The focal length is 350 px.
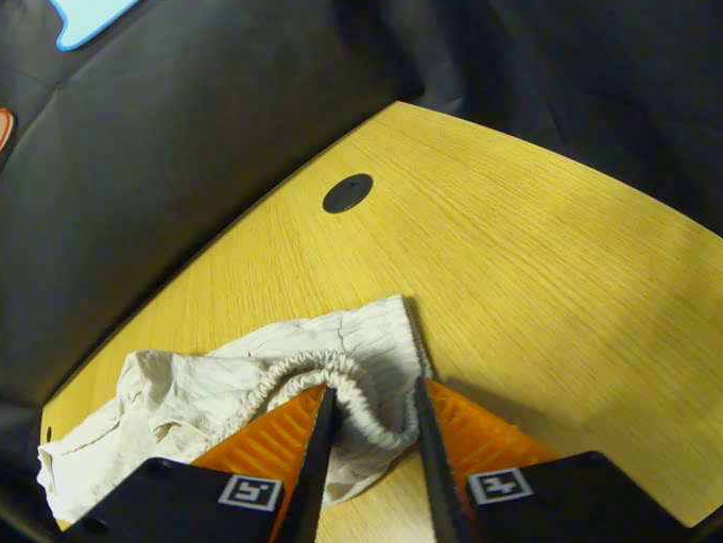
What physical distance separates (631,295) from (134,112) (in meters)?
0.483

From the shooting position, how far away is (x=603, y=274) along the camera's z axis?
148 mm

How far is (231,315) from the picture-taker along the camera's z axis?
0.965 feet

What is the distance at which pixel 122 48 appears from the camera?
23.0 centimetres

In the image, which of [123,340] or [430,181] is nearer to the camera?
[430,181]

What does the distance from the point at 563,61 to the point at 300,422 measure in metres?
0.609

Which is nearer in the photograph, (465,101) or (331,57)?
(331,57)

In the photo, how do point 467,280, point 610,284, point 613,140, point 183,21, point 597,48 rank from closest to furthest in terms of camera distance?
point 610,284 < point 467,280 < point 183,21 < point 597,48 < point 613,140

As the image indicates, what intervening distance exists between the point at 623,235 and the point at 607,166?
46.9 centimetres

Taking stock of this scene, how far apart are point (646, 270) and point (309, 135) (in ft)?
1.312

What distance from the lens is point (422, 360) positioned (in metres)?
0.168

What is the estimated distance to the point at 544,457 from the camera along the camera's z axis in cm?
7.5

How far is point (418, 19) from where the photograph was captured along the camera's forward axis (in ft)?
1.140

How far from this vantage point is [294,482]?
0.245ft

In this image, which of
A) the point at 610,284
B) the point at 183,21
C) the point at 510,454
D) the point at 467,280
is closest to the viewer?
the point at 510,454

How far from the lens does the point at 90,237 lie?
351 mm

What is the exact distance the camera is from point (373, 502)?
131mm

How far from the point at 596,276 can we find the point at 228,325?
282 mm

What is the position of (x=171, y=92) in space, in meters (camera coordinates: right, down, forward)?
(-0.221, -0.226, 0.294)

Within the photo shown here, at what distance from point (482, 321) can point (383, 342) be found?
0.055m

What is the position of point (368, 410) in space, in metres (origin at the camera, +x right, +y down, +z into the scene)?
(0.003, 0.064, 0.127)

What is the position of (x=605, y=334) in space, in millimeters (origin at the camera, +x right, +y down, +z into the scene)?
(116, 37, 131)

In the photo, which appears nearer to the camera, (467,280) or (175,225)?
(467,280)
